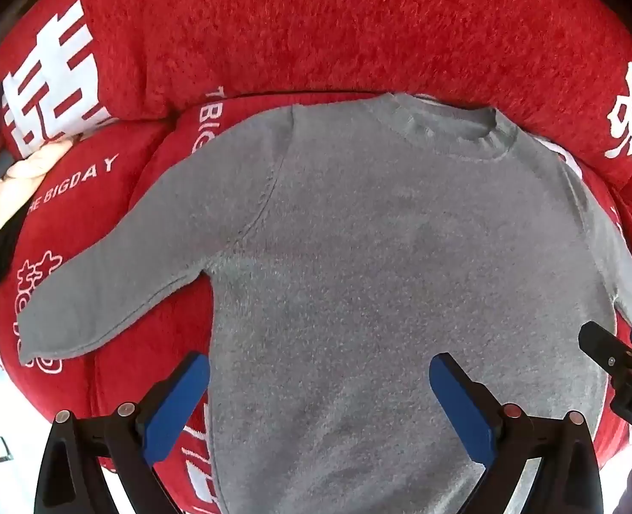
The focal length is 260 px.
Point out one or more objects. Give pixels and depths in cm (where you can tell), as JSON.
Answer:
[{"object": "red sofa cover", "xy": [358, 42]}, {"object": "grey knit sweater", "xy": [380, 264], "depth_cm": 18.6}]

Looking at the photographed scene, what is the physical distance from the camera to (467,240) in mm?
187

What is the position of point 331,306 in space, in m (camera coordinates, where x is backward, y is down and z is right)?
(-0.178, 0.034, 0.010)

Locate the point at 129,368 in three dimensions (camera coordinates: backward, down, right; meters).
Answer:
(-0.180, 0.098, -0.172)

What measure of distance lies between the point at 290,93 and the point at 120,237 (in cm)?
24.6

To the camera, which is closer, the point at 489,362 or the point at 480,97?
the point at 489,362

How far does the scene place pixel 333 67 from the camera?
22.3 centimetres

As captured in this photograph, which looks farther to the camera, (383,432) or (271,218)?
(271,218)

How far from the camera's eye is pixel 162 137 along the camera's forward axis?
29.7 centimetres

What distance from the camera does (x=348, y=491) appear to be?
0.128m

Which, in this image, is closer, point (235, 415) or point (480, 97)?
point (235, 415)

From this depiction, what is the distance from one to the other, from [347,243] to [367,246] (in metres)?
0.015

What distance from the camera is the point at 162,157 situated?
25.9 cm

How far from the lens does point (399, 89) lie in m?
0.238

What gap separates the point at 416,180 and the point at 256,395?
0.209m

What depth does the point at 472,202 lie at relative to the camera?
19.8 centimetres

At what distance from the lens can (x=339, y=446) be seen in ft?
0.463

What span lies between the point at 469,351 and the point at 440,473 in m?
0.093
